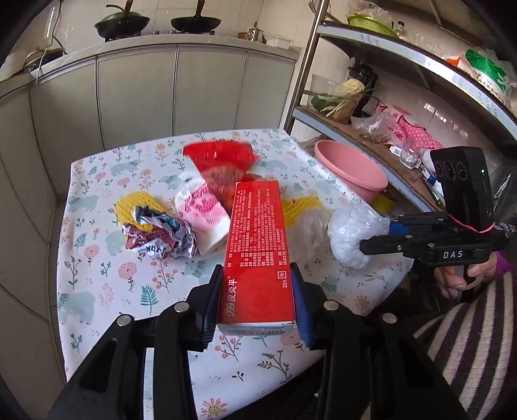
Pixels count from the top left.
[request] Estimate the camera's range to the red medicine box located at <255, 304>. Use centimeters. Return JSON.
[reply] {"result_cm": 9.9}
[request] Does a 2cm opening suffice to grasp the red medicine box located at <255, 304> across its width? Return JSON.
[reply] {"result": false}
